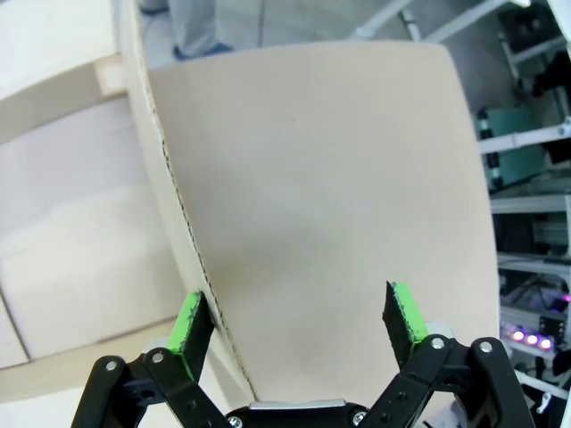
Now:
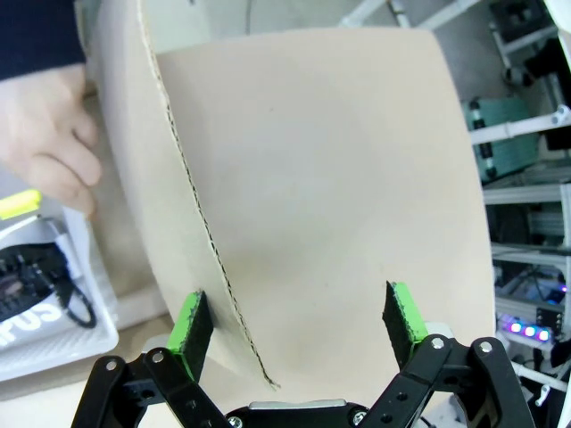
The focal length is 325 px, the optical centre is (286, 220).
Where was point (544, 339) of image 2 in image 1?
[546, 347]
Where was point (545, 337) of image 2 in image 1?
[547, 345]
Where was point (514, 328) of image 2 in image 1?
[517, 336]
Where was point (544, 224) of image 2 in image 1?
[549, 233]
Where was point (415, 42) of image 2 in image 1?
[427, 56]
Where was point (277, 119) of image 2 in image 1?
[298, 127]
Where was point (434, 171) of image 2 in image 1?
[444, 180]
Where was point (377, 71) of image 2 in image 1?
[392, 84]
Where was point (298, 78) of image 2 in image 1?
[317, 88]
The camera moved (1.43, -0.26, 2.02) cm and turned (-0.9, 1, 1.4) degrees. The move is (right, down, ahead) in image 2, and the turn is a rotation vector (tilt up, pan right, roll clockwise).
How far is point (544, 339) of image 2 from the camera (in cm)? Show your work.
Same point in image 1: (546, 347)
Lens distortion: too large to triangulate
Depth by eye: about 130.5 cm
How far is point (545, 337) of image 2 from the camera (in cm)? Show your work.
Same point in image 1: (547, 345)
Lens distortion: too large to triangulate
Depth by eye: about 131.2 cm
